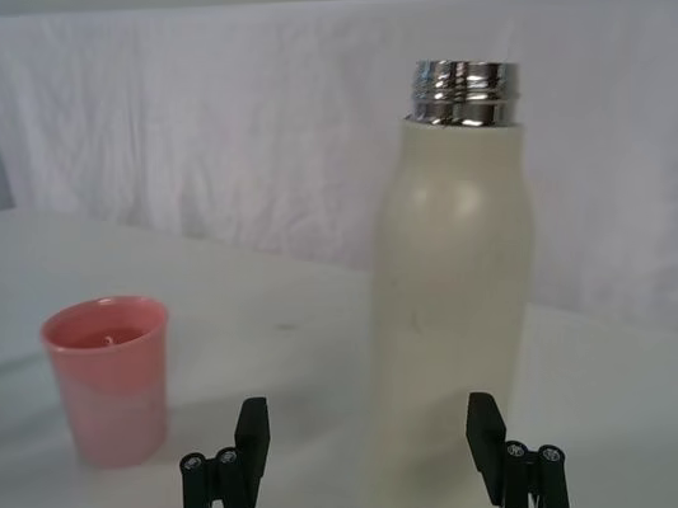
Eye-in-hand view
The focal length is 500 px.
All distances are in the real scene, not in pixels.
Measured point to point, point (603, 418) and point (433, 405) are 207 mm apart.
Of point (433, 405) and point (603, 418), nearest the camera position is point (433, 405).
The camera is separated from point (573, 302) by 557 mm.
